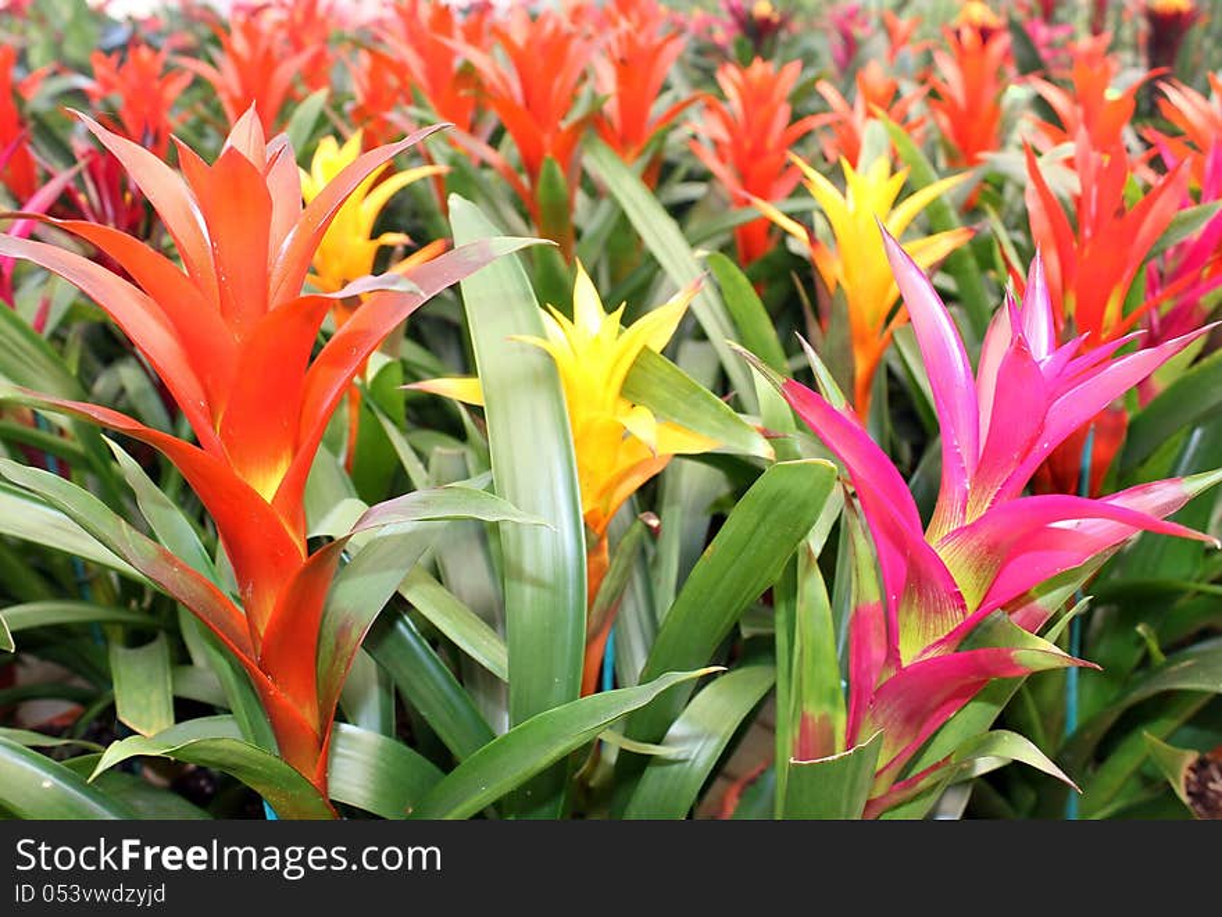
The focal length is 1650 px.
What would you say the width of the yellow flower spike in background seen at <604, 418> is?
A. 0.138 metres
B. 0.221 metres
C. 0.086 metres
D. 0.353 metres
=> A
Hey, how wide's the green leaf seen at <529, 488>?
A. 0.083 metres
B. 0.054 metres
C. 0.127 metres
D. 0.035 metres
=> D
